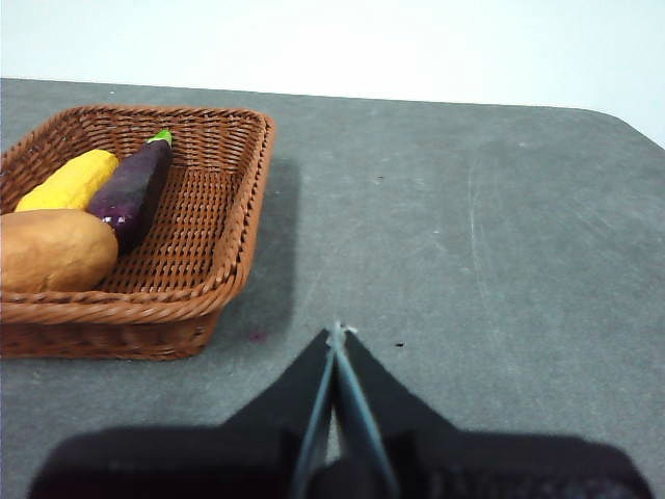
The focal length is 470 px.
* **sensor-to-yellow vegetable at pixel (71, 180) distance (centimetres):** 34
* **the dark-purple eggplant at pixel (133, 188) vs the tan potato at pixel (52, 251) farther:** dark-purple eggplant
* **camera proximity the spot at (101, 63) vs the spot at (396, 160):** spot at (396, 160)
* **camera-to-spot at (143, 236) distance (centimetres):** 34
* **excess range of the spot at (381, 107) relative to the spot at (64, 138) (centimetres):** 27
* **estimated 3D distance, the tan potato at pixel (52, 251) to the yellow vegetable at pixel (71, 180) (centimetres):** 11
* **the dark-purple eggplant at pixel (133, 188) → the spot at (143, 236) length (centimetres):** 4
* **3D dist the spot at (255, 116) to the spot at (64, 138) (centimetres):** 16
